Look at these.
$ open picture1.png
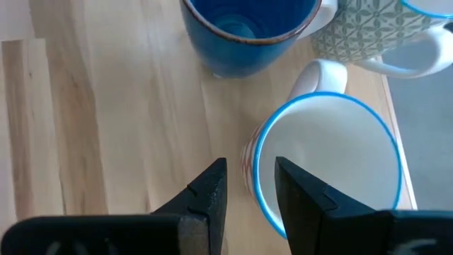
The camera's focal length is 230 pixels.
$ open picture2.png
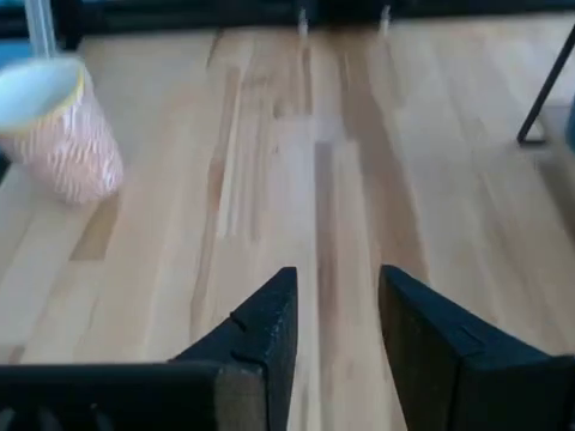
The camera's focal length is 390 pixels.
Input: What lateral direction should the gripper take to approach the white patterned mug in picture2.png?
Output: left
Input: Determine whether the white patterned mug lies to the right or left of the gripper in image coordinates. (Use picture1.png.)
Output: right
